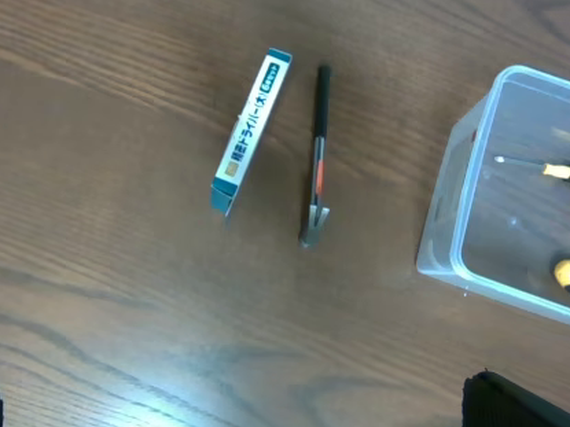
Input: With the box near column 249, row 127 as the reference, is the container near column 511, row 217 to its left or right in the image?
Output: right
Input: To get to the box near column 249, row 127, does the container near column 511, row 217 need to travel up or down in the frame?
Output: up
